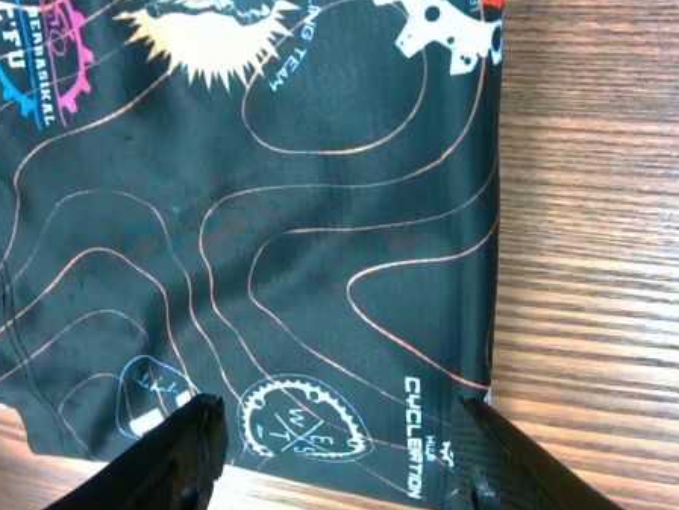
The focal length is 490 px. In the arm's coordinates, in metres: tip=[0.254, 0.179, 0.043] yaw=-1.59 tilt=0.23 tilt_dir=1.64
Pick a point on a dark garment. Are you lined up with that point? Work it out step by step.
Dark garment: pixel (165, 225)
Where the gripper would land: (376, 294)
Error right in the picture ~ -0.065 m
Error up in the picture ~ 0.013 m
Picture right, in the arm's axes = (cos(yaw), sin(yaw)) = (cos(-1.59), sin(-1.59)) = (-0.019, -1.000)
Picture up, in the arm's axes = (-sin(yaw), cos(yaw)) = (1.000, -0.019)
Move = error right * picture right + error up * picture up = -0.065 * (-0.019, -1.000) + 0.013 * (1.000, -0.019) = (0.014, 0.065) m
Target = tip + move = (0.254, 0.179) + (0.014, 0.065) = (0.268, 0.244) m
Distance to move = sqrt(0.014**2 + 0.065**2) = 0.066 m
Lined up (within 0.02 m)? 0.066 >= 0.02, so no
